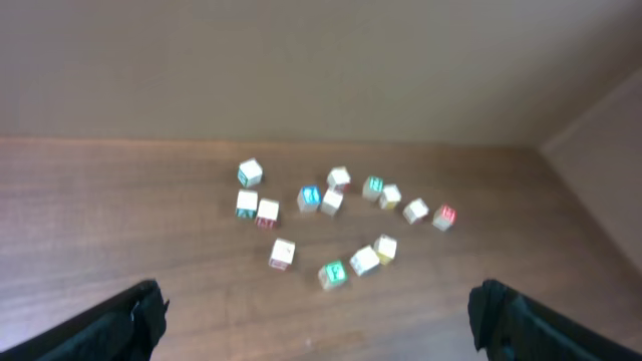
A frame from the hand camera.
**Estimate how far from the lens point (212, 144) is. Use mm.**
593mm

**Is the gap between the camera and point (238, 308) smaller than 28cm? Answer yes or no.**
No

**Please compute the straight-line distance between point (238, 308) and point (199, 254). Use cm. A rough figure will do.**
10cm

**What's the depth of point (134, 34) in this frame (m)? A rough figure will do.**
0.41m

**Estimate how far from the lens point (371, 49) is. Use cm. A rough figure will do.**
52cm

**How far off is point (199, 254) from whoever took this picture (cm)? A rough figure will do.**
47cm

